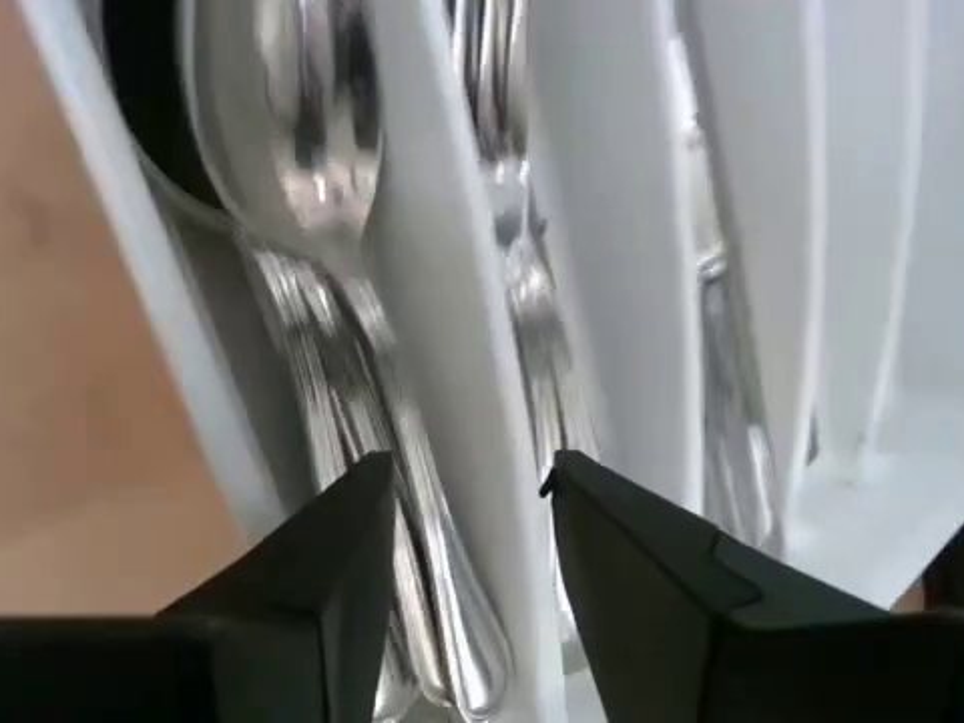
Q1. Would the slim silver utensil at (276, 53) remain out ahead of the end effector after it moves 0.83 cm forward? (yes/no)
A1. Yes

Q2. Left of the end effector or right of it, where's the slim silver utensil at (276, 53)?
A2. Going by the photo, left.

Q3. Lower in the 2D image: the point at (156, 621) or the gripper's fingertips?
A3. In the 2D image, the point at (156, 621) appears lower than the gripper's fingertips.

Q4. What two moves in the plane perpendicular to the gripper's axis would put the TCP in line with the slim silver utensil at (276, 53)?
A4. You'd move 3.2 cm left and 6.7 cm up.

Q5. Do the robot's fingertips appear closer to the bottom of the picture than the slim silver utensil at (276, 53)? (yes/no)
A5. Yes.

